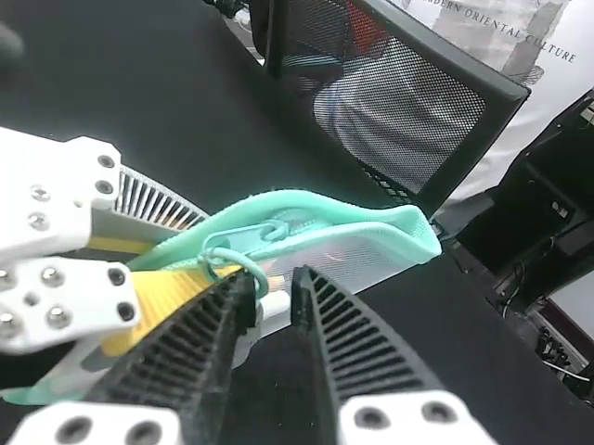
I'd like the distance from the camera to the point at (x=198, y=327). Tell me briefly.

The camera is 101 mm from the point at (x=198, y=327).

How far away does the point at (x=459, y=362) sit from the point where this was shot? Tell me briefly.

407 mm.

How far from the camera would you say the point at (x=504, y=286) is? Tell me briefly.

1560 mm or so.

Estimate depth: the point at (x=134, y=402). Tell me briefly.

78 mm.

